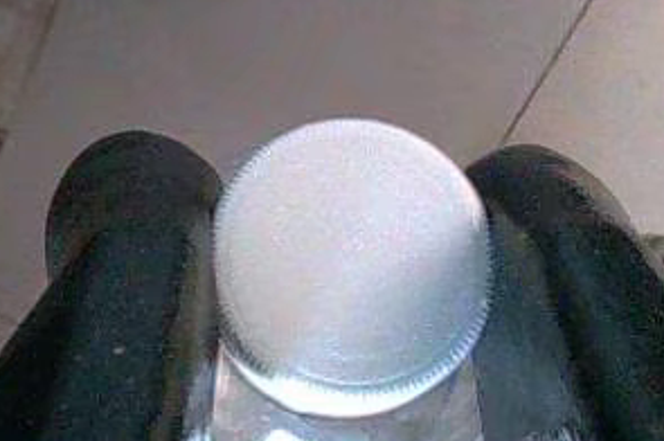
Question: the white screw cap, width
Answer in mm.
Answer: 27 millimetres

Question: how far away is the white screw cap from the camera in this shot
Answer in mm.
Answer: 88 millimetres

